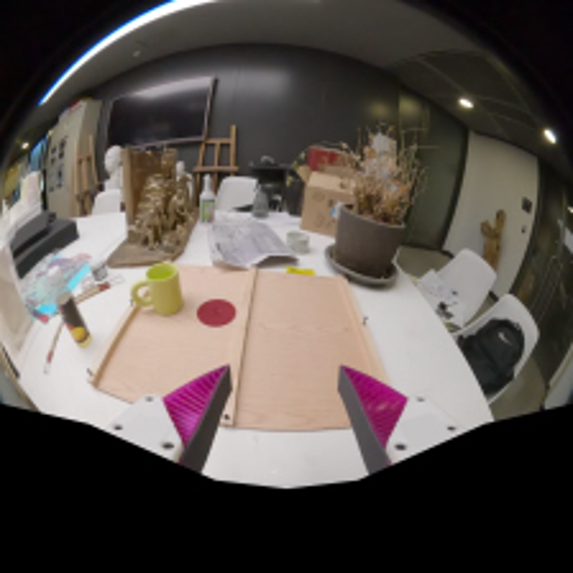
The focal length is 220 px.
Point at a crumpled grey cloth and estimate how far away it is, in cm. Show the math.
Pixel: (257, 244)
Edges: (211, 240), (282, 240)
Apparent size = 282 − 211 = 71 px
True size ≈ 26.9 cm
Depth = focal length × true size / apparent size = 220 × 26.9 / 71 = 83.4 cm
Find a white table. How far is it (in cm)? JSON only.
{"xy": [282, 451], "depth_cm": 26.0}
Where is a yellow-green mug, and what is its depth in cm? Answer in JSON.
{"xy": [162, 290], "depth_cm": 41.4}
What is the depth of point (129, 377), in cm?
30.3
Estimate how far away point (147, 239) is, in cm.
66.6
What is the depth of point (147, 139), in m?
1.773
